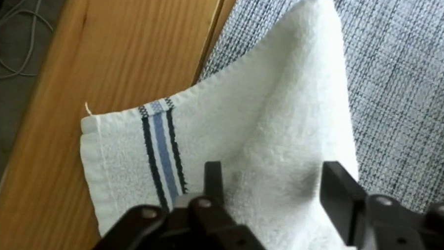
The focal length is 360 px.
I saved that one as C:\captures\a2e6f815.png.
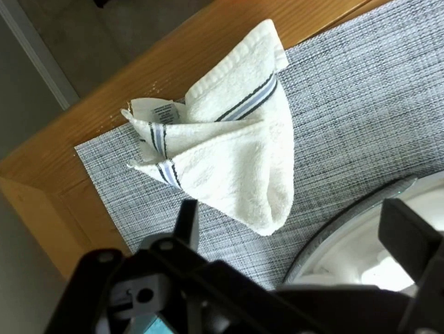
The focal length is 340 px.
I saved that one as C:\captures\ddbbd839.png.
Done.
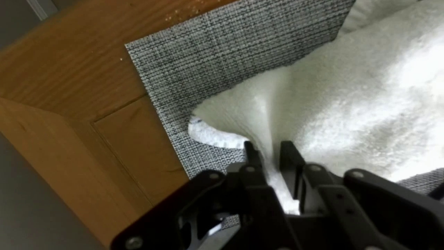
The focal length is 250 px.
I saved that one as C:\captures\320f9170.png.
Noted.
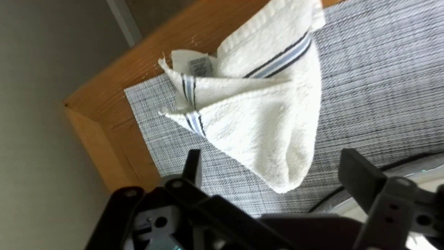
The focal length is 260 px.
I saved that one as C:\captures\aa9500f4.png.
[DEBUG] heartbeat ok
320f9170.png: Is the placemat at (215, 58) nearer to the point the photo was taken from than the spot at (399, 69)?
No.
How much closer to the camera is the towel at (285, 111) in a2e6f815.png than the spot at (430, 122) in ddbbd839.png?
0.164 m.
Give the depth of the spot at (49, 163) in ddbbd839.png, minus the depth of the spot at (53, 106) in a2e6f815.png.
0.255 m.
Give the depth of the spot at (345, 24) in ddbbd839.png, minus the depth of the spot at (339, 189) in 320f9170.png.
0.224 m.
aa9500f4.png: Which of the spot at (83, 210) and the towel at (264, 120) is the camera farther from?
The spot at (83, 210).
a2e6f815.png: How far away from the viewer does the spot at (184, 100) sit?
0.211 m.
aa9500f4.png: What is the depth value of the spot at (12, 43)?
0.673 m.
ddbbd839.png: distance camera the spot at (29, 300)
0.696 m.
